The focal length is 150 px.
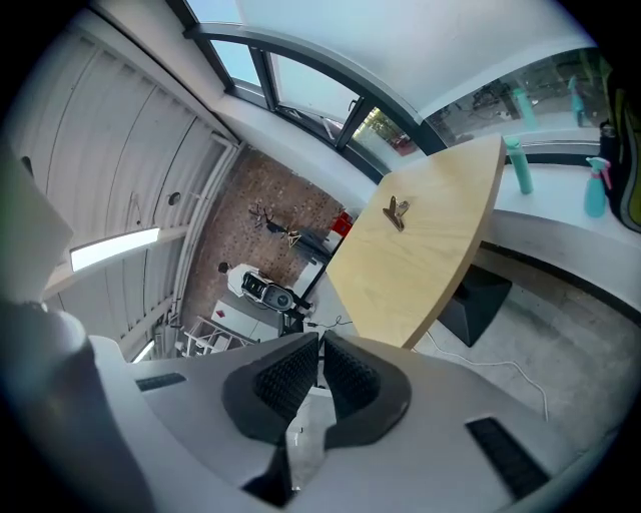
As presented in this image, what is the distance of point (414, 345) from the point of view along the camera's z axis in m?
0.239

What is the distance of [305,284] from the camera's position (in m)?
3.183

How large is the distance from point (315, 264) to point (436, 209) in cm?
272.4

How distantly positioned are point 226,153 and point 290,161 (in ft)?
3.639

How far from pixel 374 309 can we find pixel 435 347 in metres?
0.768

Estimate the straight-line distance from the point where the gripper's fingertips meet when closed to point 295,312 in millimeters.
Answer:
2491

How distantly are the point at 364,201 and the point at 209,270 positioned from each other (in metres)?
3.340

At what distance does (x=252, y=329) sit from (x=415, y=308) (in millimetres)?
3213

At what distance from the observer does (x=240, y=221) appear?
2711 millimetres

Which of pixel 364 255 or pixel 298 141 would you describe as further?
pixel 298 141

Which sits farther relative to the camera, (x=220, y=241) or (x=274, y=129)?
(x=220, y=241)

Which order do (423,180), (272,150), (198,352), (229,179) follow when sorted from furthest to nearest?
(198,352)
(229,179)
(272,150)
(423,180)

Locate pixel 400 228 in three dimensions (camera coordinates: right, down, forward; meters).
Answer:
(0.231, -0.084, 0.415)

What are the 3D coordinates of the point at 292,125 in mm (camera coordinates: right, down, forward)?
(-329, -1495, 1387)

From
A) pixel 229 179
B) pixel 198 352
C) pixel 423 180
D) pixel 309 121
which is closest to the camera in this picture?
pixel 423 180

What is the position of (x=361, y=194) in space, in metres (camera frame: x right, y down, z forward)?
(0.469, -0.746, 1.706)

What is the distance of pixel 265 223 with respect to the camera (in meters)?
2.466

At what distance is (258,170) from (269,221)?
1053 mm

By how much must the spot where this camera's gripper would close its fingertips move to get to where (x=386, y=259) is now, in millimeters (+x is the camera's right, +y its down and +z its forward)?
(192, -48, 311)

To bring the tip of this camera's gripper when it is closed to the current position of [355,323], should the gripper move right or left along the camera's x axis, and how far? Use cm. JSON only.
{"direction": "right", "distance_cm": 9.8}

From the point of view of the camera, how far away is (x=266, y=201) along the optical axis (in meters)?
2.666

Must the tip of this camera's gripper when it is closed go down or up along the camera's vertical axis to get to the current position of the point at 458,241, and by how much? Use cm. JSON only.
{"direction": "up", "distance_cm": 8.2}

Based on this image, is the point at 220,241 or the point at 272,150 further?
the point at 220,241

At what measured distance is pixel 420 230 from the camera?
0.342 meters

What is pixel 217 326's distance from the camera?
328.2 cm

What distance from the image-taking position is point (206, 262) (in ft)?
9.296

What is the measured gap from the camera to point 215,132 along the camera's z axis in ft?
5.757
